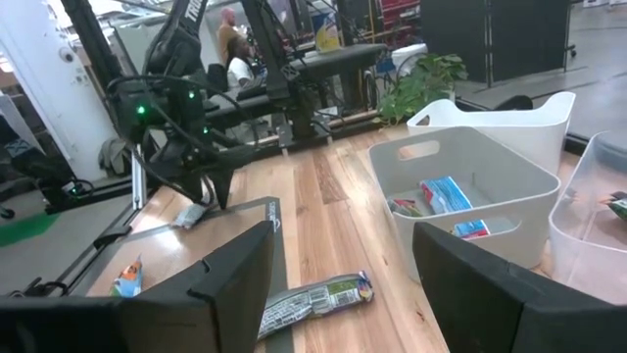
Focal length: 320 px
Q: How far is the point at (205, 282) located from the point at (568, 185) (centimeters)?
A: Just about 30.6 centimeters.
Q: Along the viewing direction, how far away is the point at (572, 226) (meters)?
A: It's about 0.293 meters away.
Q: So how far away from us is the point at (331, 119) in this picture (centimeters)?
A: It's 82.2 centimeters away.
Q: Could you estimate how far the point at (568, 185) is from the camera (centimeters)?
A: The camera is 26.2 centimeters from the point at (568, 185).
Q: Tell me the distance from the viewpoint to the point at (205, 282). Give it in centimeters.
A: Looks like 6.4 centimeters.
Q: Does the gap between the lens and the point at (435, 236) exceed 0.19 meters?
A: No
